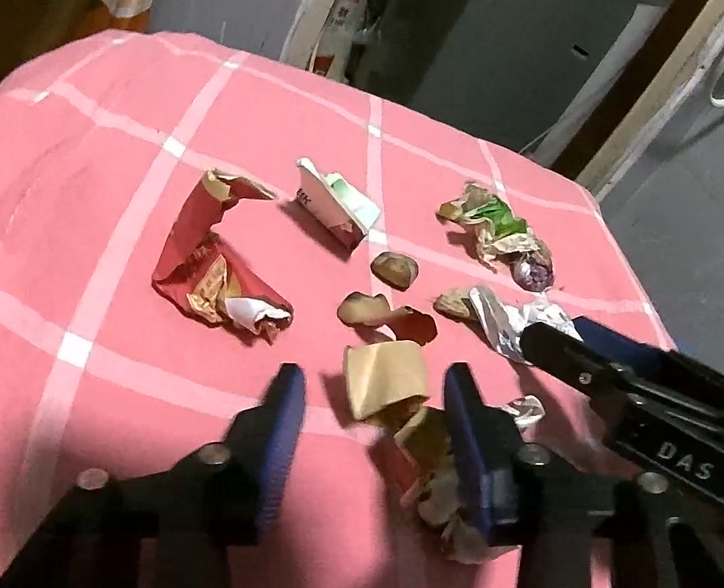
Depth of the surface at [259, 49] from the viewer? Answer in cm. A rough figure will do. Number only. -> 54
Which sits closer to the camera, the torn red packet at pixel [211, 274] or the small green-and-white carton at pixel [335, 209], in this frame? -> torn red packet
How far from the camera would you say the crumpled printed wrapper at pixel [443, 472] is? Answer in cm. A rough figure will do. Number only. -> 11
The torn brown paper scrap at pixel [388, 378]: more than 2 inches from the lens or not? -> Yes.
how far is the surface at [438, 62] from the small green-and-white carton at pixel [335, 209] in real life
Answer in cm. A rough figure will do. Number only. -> 95
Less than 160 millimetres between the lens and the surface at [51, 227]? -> Yes.
